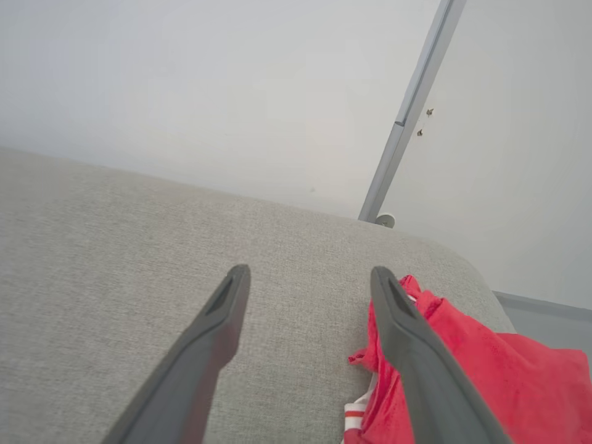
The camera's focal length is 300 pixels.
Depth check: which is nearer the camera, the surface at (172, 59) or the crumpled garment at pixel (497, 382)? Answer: crumpled garment at pixel (497, 382)
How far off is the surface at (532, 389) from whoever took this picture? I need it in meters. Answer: 0.201
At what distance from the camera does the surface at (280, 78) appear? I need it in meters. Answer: 0.467
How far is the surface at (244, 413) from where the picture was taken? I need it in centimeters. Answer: 19.2
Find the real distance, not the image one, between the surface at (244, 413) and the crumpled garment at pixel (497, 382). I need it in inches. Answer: 6.8
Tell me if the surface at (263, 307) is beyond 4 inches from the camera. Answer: yes
